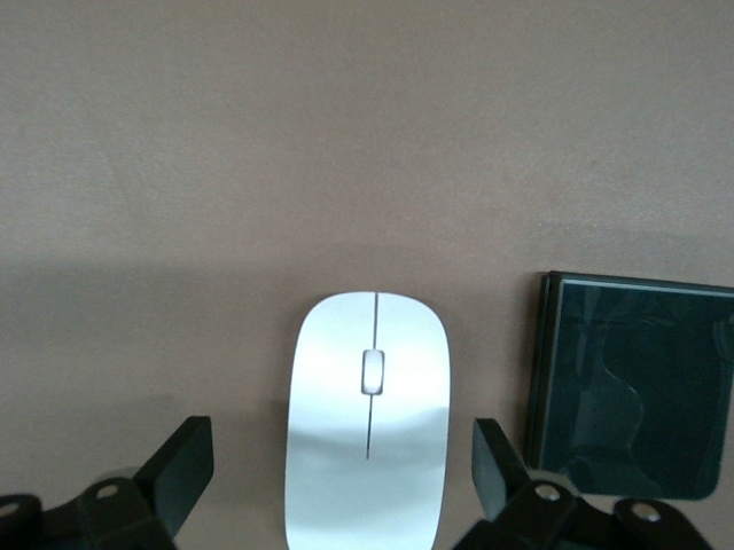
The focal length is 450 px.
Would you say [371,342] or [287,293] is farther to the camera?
[287,293]

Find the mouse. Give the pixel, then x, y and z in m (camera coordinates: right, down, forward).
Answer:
(367,401), at (-0.001, 0.041, 0.150)

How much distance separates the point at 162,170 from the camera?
16.8cm

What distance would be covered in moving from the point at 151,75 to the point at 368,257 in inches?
4.20

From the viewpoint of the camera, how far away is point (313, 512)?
0.153 meters

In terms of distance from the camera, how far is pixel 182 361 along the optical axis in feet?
0.567

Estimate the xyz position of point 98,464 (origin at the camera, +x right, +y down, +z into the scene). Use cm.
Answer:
(-10.8, 7.3, 17.4)

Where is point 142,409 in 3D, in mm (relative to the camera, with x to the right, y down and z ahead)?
(-90, 51, 173)

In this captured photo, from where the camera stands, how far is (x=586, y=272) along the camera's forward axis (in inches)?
6.83

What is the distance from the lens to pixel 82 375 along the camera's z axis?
6.77 inches

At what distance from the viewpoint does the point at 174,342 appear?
0.172m

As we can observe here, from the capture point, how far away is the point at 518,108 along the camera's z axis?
0.554ft

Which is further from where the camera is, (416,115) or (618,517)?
(416,115)

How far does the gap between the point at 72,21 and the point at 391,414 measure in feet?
0.606

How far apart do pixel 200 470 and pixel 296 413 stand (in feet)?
0.114

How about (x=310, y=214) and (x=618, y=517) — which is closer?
(x=618, y=517)

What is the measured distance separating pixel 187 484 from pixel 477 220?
0.133 m

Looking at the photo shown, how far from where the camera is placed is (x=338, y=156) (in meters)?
0.169
